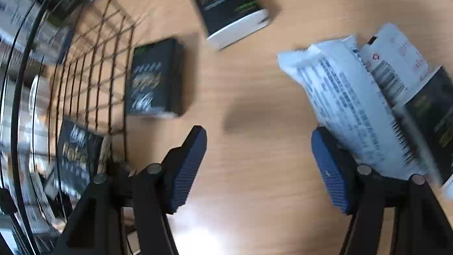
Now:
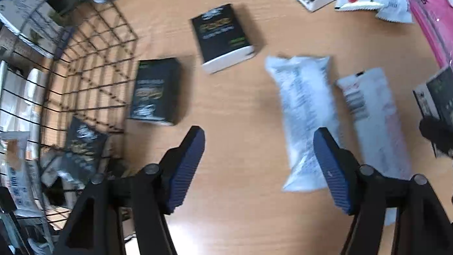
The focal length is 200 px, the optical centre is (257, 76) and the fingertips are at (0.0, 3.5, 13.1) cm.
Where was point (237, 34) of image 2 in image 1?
[245, 0]
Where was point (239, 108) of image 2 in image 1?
[255, 89]
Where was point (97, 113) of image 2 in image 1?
[98, 114]
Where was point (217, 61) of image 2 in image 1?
[225, 32]
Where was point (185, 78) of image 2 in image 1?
[188, 60]
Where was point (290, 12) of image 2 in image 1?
out of view
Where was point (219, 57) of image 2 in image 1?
[226, 27]
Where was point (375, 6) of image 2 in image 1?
out of view
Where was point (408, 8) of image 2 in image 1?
out of view
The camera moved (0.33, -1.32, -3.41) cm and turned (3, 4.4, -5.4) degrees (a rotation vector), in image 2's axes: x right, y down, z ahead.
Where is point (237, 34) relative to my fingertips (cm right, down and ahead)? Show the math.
Match in image 1: (245, 0)
Lens distortion: too large to triangulate
Depth by eye ≈ 17.9 cm
Right of the camera = (x - centre x) · depth / focal length = (237 - 257) · 17.9 / 200 = -1.8 cm
Down from the camera = (y - centre y) · depth / focal length = (34 - 76) · 17.9 / 200 = -3.8 cm
From the fingertips = (right, down, depth) - fingertips = (-1.8, -3.8, 17.9) - (0.0, 3.5, 13.1) = (-1.8, -7.3, 4.8) cm
Is that point where the fingertips would close? no
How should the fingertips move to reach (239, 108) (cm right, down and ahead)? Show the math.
Match in image 1: (255, 89)
Lens distortion: small
Corrected for the turn = (255, 89) rotated by (-3, -4.4, 5.4) degrees = (238, 99)
Shift in y = 99 - 108 = -9 px, too small to triangulate
Depth by eye ≈ 17.5 cm
Right of the camera = (x - centre x) · depth / focal length = (239 - 257) · 17.5 / 200 = -1.6 cm
Down from the camera = (y - centre y) · depth / focal length = (108 - 76) · 17.5 / 200 = 2.8 cm
From the fingertips = (right, down, depth) - fingertips = (-1.6, 2.8, 17.5) - (0.0, 3.5, 13.1) = (-1.6, -0.7, 4.4) cm
Is that point where the fingertips would close? no
